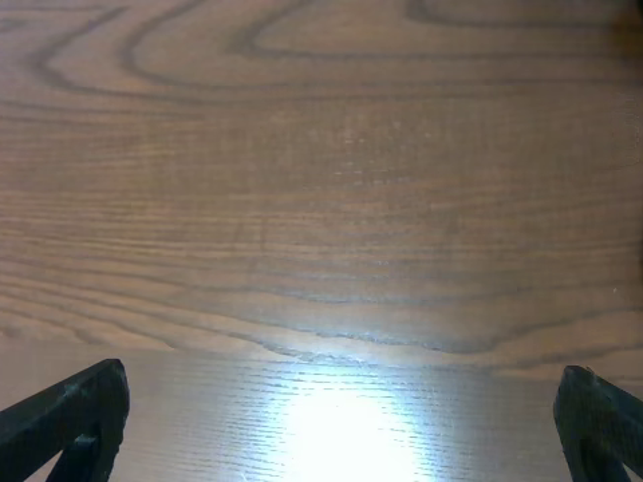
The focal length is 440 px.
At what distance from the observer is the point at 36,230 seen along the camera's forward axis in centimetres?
40.2

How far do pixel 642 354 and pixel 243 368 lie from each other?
11.04 inches

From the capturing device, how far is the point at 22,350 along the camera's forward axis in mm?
411

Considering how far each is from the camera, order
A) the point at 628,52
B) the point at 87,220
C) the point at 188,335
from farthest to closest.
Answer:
the point at 87,220
the point at 188,335
the point at 628,52

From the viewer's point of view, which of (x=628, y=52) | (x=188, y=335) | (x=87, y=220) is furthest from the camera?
(x=87, y=220)

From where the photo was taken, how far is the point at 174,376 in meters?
0.365

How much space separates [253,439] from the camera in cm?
34.6

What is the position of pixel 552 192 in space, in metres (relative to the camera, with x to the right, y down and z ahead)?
(0.153, -0.032, 0.280)

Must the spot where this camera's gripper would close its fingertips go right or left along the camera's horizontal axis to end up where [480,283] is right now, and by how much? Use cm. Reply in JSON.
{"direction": "right", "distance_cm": 10.5}

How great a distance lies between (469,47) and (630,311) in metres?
0.204

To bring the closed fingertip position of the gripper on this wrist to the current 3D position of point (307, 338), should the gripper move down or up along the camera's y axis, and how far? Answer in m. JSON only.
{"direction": "down", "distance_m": 0.039}

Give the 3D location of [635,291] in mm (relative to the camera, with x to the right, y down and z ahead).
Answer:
(201, 32, 267)

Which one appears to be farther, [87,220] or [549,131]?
[87,220]

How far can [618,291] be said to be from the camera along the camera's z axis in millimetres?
270

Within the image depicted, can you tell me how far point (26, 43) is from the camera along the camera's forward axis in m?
0.399

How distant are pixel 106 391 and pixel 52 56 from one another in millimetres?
407

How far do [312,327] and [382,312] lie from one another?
5.5cm

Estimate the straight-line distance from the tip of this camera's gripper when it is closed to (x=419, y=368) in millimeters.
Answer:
230

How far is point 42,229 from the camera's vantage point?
401 mm

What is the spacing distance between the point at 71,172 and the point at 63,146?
0.024 m

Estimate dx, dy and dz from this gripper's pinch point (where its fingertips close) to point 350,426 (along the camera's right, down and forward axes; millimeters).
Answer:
(18, 104, 229)

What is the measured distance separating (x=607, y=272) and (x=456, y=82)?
16.1 cm

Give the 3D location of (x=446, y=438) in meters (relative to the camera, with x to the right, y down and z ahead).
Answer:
(0.089, 0.140, 0.303)

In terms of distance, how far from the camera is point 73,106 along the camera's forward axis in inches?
15.24

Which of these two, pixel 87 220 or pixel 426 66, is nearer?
pixel 426 66

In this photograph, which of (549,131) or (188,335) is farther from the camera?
(188,335)

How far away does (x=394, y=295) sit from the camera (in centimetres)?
31.2
